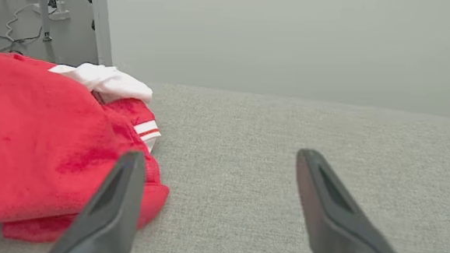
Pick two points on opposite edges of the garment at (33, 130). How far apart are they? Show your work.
Real size ≈ 13.6 cm
Edges: (30, 240), (36, 60)
Apparent size = √((36 − 30)² + (240 − 60)²) = 180 px
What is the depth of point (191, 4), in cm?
66.3
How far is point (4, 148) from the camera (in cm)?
25.1
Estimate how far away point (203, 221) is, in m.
0.275
